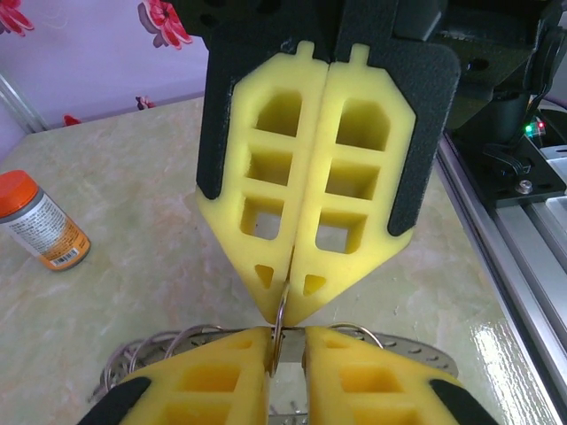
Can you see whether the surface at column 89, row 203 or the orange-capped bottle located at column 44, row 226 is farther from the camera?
surface at column 89, row 203
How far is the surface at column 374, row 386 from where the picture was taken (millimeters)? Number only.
72
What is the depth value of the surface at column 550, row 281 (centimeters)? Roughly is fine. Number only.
26
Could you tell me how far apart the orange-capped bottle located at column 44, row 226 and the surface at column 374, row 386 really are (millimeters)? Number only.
385
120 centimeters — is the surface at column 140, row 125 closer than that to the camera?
yes
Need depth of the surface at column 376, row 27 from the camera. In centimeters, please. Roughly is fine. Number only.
7
